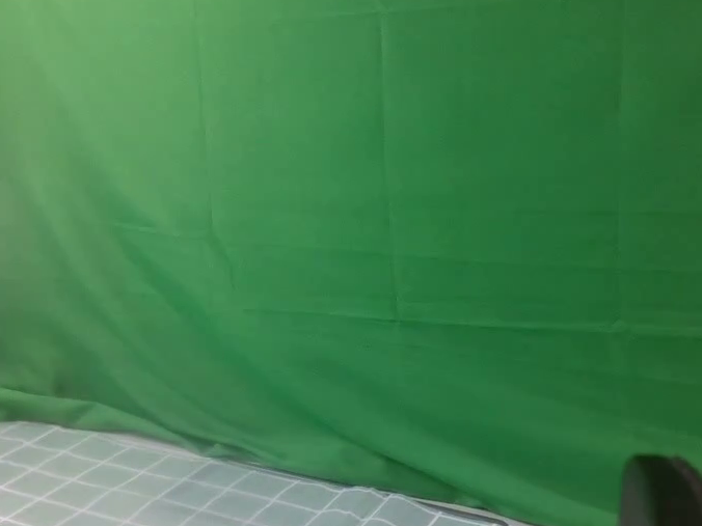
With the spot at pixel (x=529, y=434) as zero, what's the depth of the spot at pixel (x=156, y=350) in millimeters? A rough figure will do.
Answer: The difference in camera distance, the spot at pixel (x=156, y=350) minus the spot at pixel (x=529, y=434), is 170 millimeters.
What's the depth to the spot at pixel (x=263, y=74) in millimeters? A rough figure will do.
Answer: Relative to the camera, the spot at pixel (x=263, y=74) sits at a depth of 830 millimeters.
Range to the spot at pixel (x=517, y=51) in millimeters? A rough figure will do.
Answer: The range from the camera to the spot at pixel (x=517, y=51) is 719 millimeters.
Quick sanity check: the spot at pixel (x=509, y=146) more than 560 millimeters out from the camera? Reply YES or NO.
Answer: YES
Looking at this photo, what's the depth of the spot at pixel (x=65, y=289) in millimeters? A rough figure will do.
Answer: Seen from the camera, the spot at pixel (x=65, y=289) lies at a depth of 984 millimeters.
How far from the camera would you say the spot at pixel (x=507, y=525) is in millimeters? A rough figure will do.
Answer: The spot at pixel (x=507, y=525) is at a depth of 766 millimeters.
